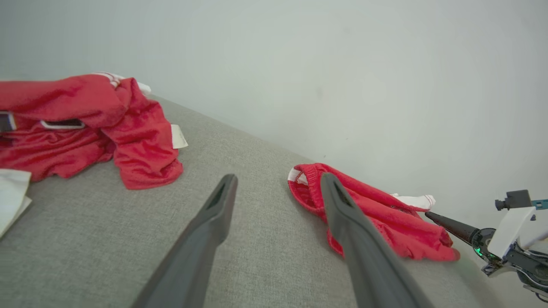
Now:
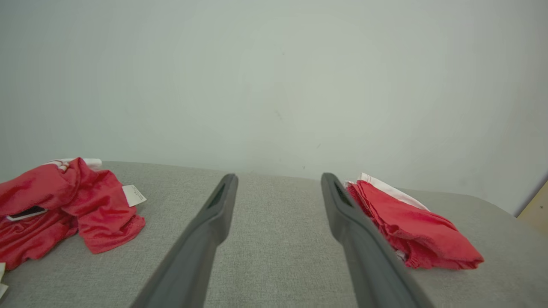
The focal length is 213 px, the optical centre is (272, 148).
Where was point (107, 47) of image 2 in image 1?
out of view
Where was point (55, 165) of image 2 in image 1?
[108, 79]
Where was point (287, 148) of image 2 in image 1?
[315, 132]
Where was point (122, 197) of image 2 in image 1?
[169, 136]
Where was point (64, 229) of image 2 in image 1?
[99, 152]
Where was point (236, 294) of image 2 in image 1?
[273, 274]
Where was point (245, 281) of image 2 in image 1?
[282, 262]
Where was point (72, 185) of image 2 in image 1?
[125, 107]
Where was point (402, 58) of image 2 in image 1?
[465, 76]
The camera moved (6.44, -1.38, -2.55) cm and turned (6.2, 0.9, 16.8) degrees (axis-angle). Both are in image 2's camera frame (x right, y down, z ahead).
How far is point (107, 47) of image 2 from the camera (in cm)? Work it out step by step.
In image 1: out of view, so can't triangulate
Depth ≈ 50.5 cm
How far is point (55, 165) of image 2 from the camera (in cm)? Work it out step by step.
In image 1: (108, 79)
Lens distortion: too large to triangulate
Depth ≈ 20.0 cm
